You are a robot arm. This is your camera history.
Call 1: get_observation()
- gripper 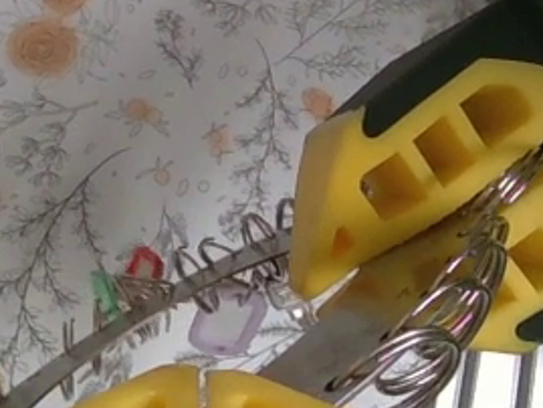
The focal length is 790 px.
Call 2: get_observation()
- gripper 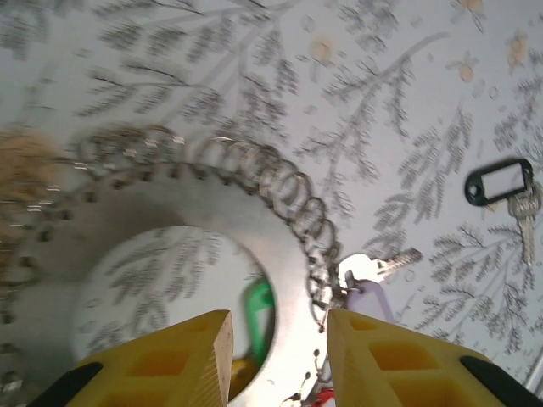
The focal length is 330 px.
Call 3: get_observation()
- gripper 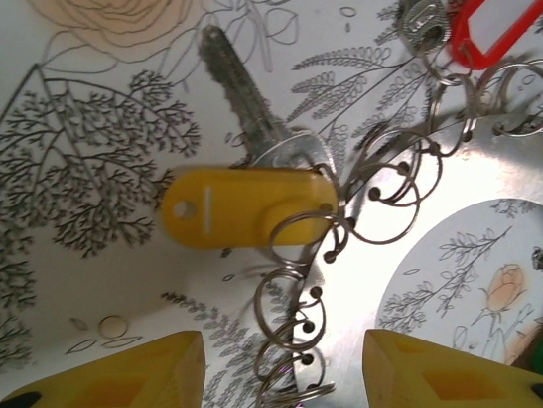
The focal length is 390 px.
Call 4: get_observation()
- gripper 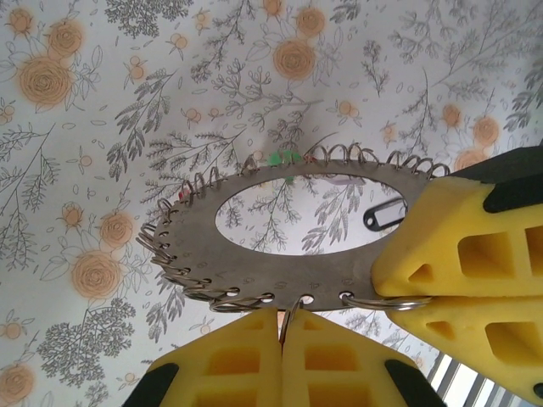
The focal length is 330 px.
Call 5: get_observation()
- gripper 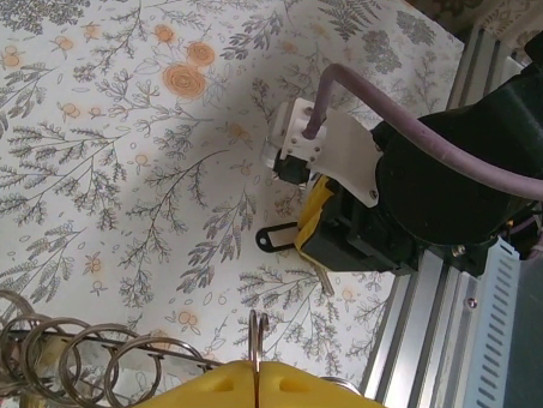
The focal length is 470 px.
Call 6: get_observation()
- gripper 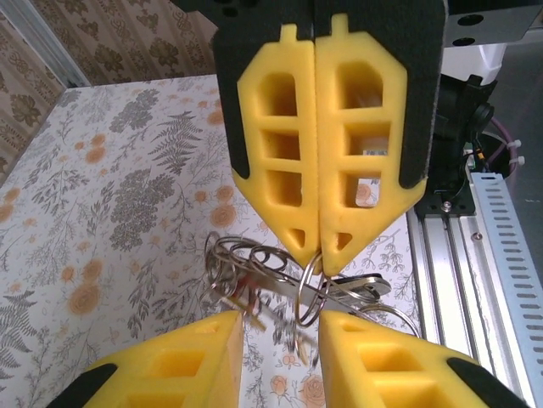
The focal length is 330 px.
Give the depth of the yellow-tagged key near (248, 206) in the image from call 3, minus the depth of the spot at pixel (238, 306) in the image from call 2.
-5.3 cm.

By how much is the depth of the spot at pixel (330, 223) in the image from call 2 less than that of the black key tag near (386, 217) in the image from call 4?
14.0 cm.

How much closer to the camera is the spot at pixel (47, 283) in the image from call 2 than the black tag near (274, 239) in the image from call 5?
25.3 cm.

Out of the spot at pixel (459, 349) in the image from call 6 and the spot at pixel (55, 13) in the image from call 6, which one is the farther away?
The spot at pixel (55, 13) in the image from call 6.

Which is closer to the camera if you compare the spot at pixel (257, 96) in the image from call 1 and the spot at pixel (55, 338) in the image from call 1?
The spot at pixel (55, 338) in the image from call 1.

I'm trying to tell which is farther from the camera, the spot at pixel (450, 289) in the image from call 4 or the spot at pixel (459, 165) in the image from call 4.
The spot at pixel (459, 165) in the image from call 4.

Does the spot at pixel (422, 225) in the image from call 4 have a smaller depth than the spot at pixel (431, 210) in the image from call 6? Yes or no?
Yes.

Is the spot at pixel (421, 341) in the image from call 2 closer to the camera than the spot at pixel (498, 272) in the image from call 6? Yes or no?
Yes.

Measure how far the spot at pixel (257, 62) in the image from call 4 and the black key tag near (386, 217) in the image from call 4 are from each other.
18.7 cm.

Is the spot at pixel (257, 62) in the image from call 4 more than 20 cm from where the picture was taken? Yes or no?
Yes.

